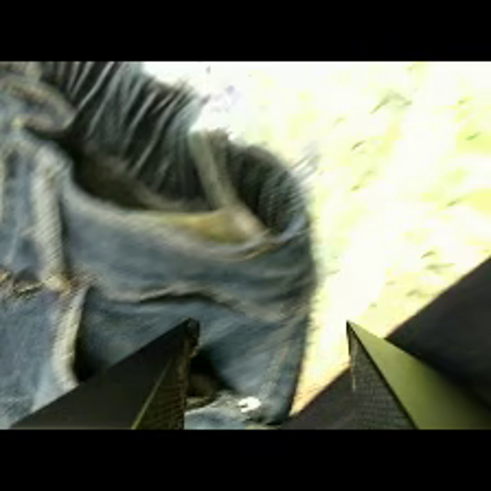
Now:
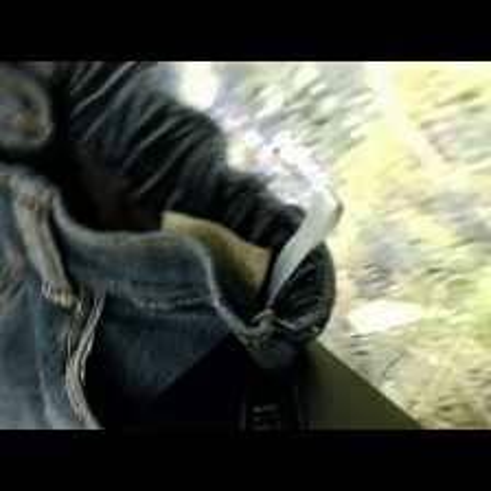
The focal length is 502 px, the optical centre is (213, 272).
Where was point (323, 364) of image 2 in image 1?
on the gripper
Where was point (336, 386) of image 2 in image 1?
on the gripper
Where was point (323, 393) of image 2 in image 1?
on the gripper
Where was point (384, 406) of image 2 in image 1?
on the gripper
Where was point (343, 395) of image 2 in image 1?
on the gripper
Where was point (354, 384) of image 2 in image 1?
on the gripper
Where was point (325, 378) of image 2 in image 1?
on the gripper
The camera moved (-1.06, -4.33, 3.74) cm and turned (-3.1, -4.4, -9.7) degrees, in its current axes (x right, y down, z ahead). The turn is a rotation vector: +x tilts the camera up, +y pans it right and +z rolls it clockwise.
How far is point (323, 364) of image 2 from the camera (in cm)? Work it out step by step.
Match in image 1: it moves with the camera, so can't triangulate
Depth by eye ≈ 12.8 cm
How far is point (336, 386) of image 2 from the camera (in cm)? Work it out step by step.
Match in image 1: it moves with the camera, so can't triangulate
Depth by eye ≈ 11.6 cm
